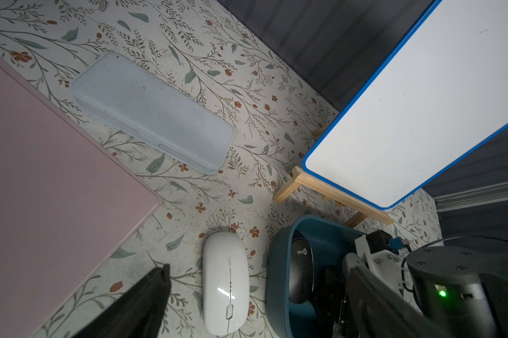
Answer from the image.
**sideways offset the black mouse at (300, 280) vs gripper
(A) right: 67 mm
(B) left: 67 mm**
(A) right: 67 mm

**So is the pink rectangular board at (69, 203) left of the fingers, or right of them?
(A) right
(B) left**
(B) left

**How far ahead along the tool axis is the pink rectangular board from the TCP?
(A) 211 mm
(B) 106 mm**
(B) 106 mm

**Do the fingers need to come up or go down in the wrist cam's view to aim at the black mouse at (300, 280)?
(A) up
(B) down**
(B) down

**Is the gripper to the left of the white mouse at (225, 269) in the image?
(A) No
(B) Yes**
(A) No

